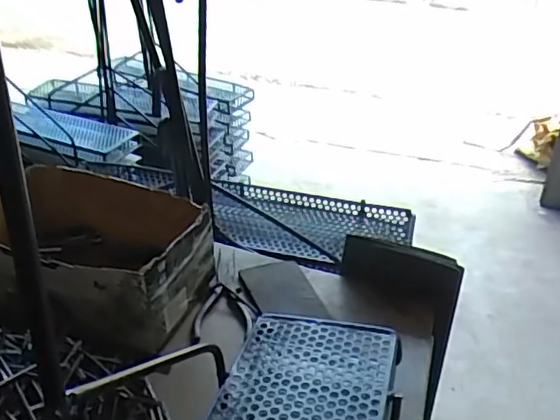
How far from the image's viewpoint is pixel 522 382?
4.859ft

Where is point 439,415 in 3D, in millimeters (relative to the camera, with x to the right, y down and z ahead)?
(359, 464, 1339)

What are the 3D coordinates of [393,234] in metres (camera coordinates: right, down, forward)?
(0.194, 0.043, 1.014)

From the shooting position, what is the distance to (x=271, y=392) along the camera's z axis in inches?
20.44

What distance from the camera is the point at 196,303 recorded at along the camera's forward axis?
29.56 inches

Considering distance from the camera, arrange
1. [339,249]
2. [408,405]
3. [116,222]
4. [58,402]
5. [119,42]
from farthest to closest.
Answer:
[119,42] → [339,249] → [116,222] → [408,405] → [58,402]

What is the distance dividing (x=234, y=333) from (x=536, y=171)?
7.434ft

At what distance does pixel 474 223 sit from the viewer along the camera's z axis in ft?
7.222

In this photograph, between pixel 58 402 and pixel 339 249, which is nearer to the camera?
pixel 58 402

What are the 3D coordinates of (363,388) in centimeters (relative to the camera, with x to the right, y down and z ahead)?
(7.3, 15.6, 51.8)

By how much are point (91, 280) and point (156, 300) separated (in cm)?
7.2

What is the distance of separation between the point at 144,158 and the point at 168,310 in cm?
110.7

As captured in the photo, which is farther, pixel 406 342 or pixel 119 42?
pixel 119 42

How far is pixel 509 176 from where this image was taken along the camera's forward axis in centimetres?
260.1

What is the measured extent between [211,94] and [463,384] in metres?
1.275

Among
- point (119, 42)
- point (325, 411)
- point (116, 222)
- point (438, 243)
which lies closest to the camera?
point (325, 411)

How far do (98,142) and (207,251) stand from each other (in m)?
1.150

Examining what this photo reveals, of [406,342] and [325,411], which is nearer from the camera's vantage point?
[325,411]

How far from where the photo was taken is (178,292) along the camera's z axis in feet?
2.232

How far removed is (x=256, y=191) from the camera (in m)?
1.052

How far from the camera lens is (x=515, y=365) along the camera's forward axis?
5.008 ft

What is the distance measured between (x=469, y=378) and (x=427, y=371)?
0.904m

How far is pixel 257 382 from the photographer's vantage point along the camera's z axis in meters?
0.528
